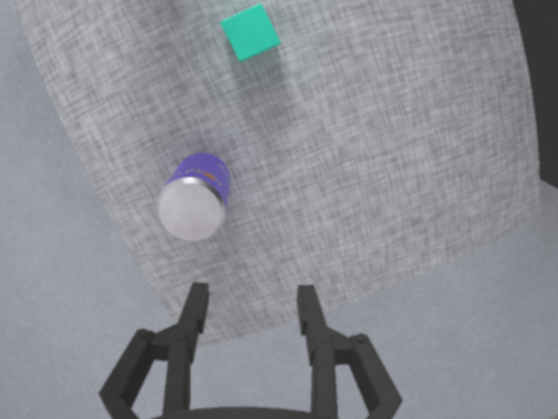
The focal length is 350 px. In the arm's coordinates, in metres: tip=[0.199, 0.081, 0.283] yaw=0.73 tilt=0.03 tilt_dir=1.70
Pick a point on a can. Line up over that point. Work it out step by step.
Can: at (196, 198)
Spot straight below the gripper: (251, 148)
Gap right in the picture: about -0.056 m
Gap up in the picture: about -0.025 m
Picture right, in the arm's axes = (cos(yaw), sin(yaw)) = (cos(0.73), sin(0.73)) = (0.745, 0.667)
Picture up, in the arm's axes = (-sin(yaw), cos(yaw)) = (-0.667, 0.745)
Move = gap right * picture right + gap up * picture up = -0.056 * (0.745, 0.667) + (-0.025) * (-0.667, 0.745) = (-0.025, -0.056) m
Goal = tip + move = (0.199, 0.081) + (-0.025, -0.056) = (0.174, 0.025) m
Length of the move = sqrt((-0.025)^2 + (-0.056)^2) = 0.061 m
Lined up before moving (within 0.02 m)? 0.061 >= 0.02, so no
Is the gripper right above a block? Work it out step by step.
Block: at (250, 32)
Spot straight below the gripper: (251, 148)
Gap right in the picture: about -0.003 m
Gap up in the picture: about 0.142 m
Picture right, in the arm's axes = (cos(yaw), sin(yaw)) = (cos(0.73), sin(0.73)) = (0.745, 0.667)
Picture up, in the arm's axes = (-sin(yaw), cos(yaw)) = (-0.667, 0.745)
Move = gap right * picture right + gap up * picture up = -0.003 * (0.745, 0.667) + 0.142 * (-0.667, 0.745) = (-0.097, 0.104) m
Goal = tip + move = (0.199, 0.081) + (-0.097, 0.104) = (0.102, 0.185) m
Length of the move = sqrt((-0.097)^2 + 0.104^2) = 0.142 m
Lined up (within 0.02 m)? 0.142 >= 0.02, so no
